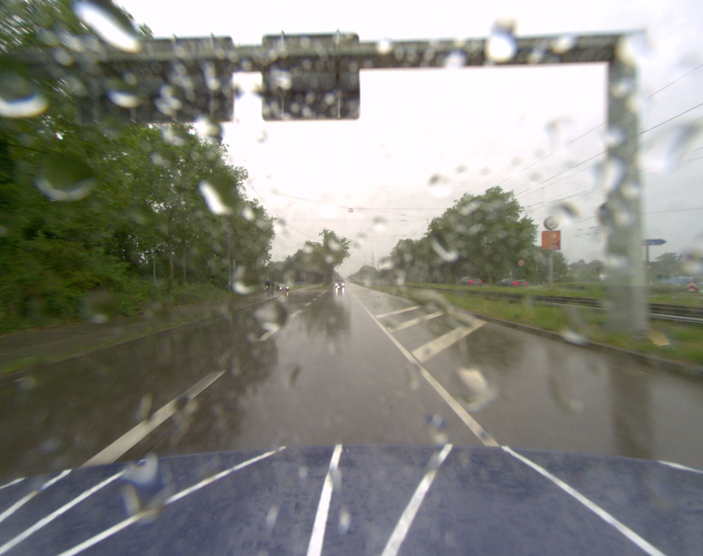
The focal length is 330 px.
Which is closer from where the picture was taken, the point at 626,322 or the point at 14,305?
the point at 626,322

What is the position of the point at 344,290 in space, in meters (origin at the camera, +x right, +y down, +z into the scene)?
(-1.72, 2.95, 73.81)

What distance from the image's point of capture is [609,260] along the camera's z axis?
706 centimetres

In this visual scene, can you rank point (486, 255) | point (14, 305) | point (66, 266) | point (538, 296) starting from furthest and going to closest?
1. point (486, 255)
2. point (538, 296)
3. point (66, 266)
4. point (14, 305)

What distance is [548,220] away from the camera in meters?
22.8

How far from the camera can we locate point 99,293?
13387mm

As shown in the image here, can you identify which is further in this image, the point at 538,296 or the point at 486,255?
the point at 486,255

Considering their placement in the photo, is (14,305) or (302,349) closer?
(302,349)

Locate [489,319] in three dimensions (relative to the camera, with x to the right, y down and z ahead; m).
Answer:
(4.57, 1.39, 11.02)

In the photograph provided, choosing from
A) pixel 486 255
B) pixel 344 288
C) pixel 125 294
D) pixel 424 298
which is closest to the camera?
pixel 125 294

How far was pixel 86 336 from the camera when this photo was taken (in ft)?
31.3

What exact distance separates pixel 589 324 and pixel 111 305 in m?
16.9

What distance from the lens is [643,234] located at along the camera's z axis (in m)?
6.48

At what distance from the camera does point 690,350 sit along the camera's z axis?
616cm

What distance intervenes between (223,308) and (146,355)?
39.1 ft

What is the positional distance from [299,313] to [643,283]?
1317cm

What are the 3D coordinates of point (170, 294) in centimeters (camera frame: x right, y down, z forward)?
(-1112, 104, 1942)

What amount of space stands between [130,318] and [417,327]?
12189 millimetres

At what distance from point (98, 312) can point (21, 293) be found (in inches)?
100

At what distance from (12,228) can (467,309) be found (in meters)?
16.1

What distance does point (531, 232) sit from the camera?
199ft

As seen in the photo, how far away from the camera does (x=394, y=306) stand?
18.5m

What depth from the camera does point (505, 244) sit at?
6031cm
